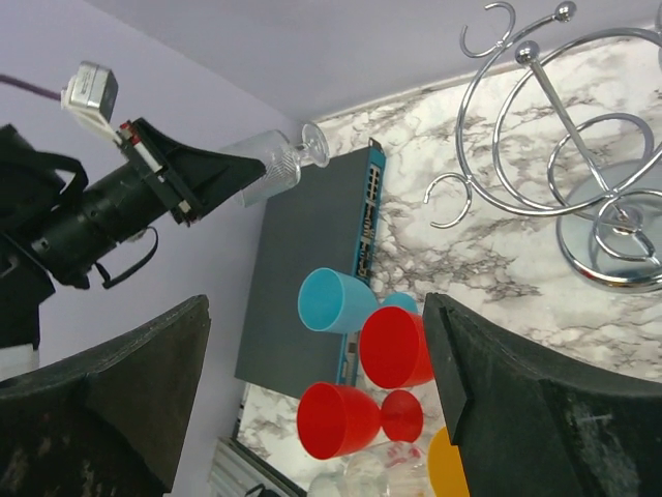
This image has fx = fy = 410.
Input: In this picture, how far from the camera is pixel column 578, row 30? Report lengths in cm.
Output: 52.5
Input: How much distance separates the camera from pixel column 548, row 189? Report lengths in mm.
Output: 516
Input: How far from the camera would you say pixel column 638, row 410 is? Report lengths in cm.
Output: 4.6
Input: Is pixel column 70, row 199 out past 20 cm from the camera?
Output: yes
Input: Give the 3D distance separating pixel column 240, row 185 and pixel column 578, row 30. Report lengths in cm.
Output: 48.7
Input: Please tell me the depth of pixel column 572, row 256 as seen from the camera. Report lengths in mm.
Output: 471
